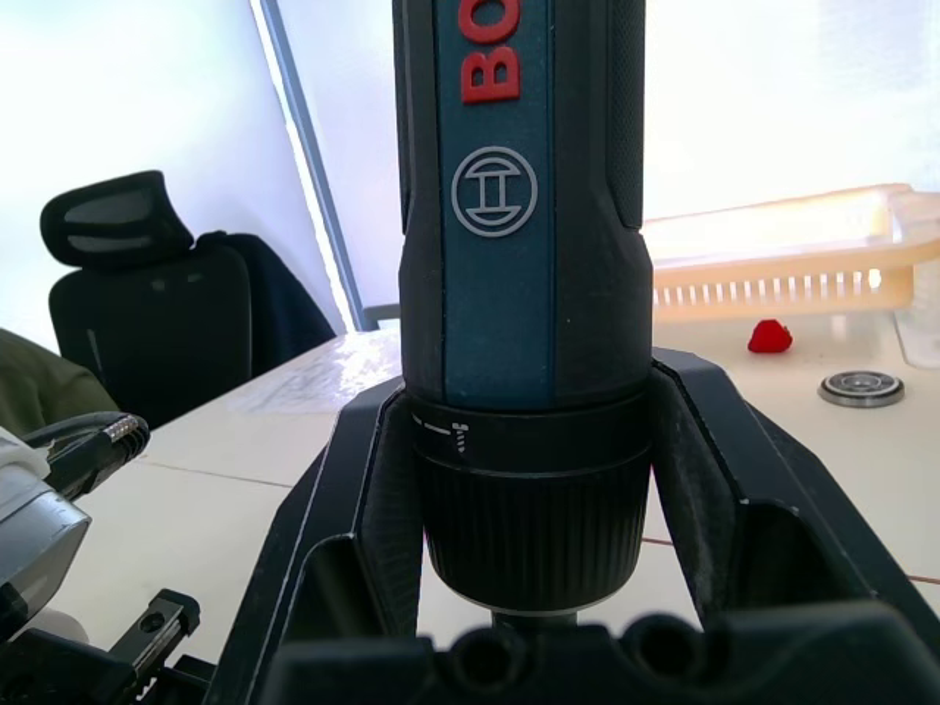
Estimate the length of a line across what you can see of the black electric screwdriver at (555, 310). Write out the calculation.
Actual size ≈ 3.5 cm
Opposite edges: (403, 313), (651, 309)
Size in pixels = √((651 − 403)² + (313 − 309)²) = 248 px
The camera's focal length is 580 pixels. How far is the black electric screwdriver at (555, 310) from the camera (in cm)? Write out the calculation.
Depth = focal length × actual size ÷ size in pixels = 580 × 3.5 ÷ 248 = 8.2 cm
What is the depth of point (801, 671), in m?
0.046
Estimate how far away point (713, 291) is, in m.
0.492
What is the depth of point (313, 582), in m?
0.060
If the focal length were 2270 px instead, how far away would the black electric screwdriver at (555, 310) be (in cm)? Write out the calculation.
Depth = focal length × actual size ÷ size in pixels = 2270 × 3.5 ÷ 248 = 32.0 cm
